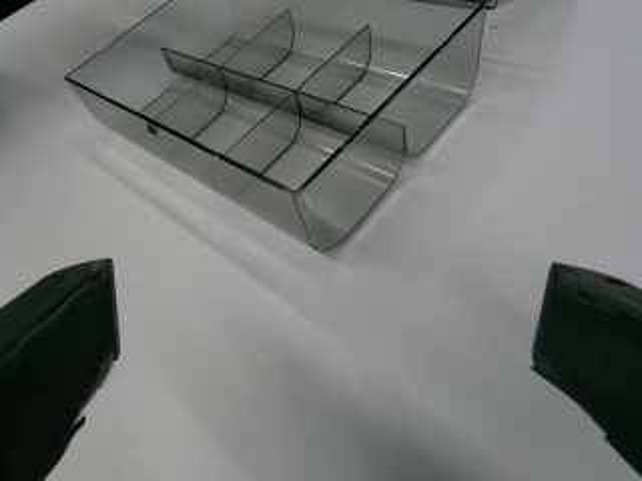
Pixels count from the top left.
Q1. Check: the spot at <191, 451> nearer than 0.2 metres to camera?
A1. yes

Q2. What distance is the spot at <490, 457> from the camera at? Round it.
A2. 13 centimetres

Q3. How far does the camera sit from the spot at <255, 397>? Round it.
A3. 15 centimetres

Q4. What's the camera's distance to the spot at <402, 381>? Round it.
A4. 15 centimetres

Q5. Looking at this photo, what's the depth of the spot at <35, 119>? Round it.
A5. 30 centimetres

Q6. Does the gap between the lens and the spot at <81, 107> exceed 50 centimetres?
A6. no

